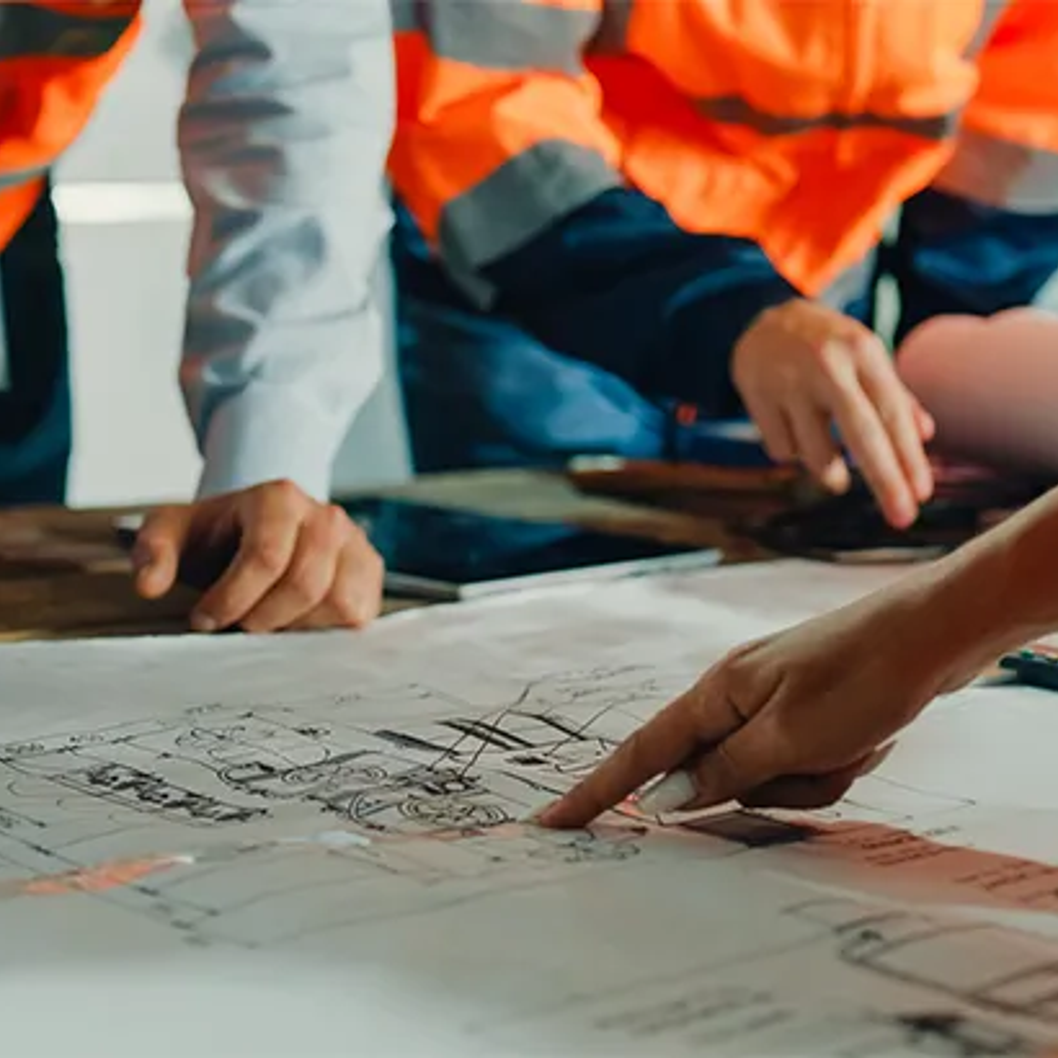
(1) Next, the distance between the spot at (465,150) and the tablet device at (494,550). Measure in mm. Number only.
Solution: 346
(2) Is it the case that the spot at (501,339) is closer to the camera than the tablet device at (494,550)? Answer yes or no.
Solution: No.
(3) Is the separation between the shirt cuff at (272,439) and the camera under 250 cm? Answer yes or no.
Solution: Yes.
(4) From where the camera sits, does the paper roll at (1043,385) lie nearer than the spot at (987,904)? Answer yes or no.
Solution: No.
